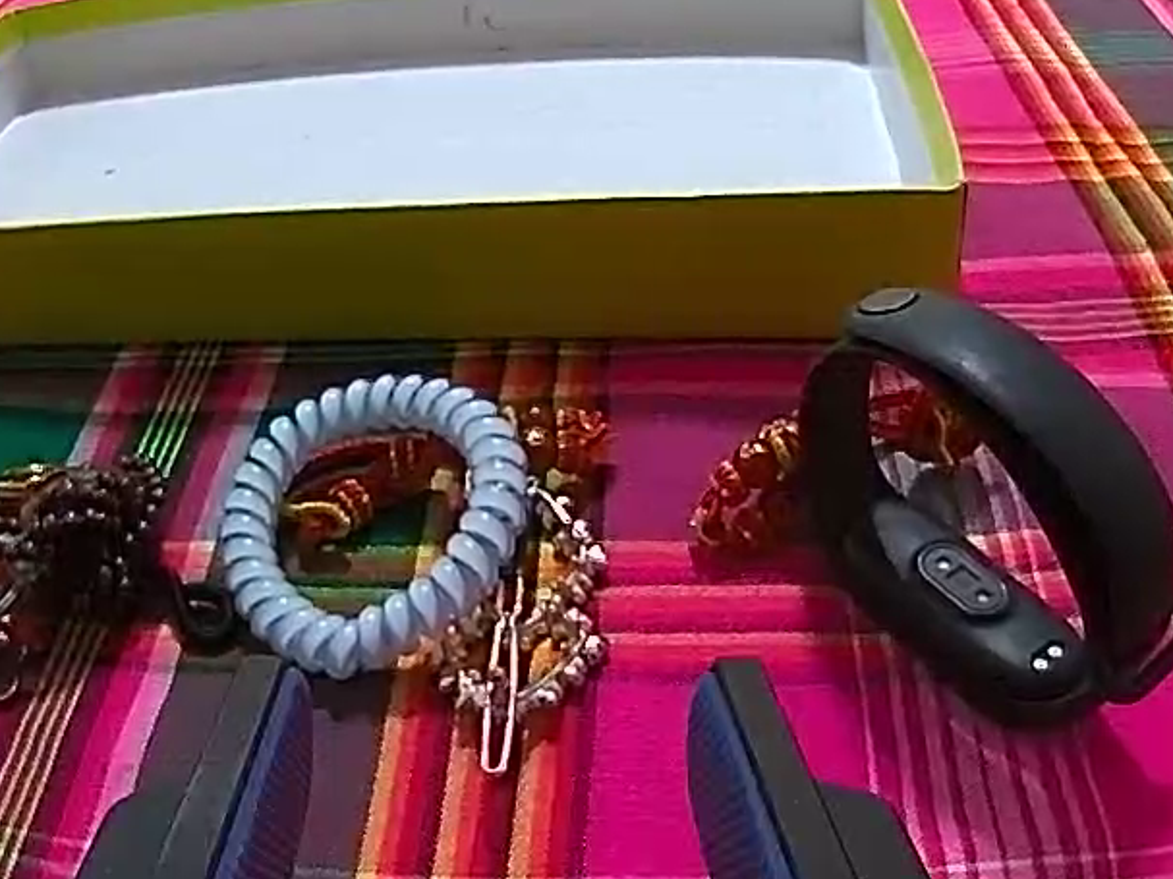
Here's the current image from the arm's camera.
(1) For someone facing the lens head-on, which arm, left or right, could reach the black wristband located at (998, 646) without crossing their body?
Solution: left
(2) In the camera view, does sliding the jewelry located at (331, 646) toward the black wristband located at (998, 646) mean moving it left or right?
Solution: right
